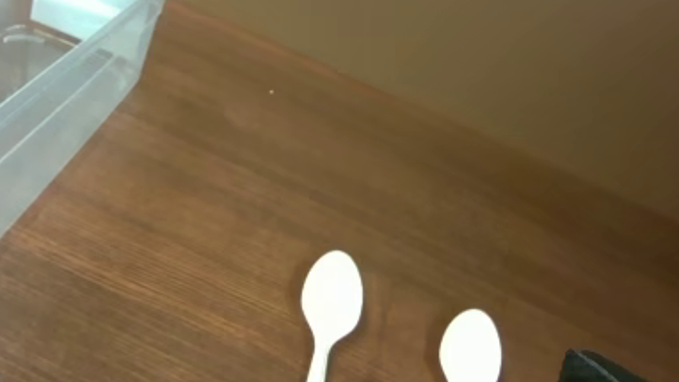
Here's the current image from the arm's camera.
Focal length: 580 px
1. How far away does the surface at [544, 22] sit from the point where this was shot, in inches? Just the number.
22.7
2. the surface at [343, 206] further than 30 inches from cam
Nope
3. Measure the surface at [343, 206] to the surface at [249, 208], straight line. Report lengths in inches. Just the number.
3.1
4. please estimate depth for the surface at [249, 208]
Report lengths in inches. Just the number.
15.3
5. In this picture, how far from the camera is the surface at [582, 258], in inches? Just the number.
20.8
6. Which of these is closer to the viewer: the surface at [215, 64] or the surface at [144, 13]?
surface at [144, 13]
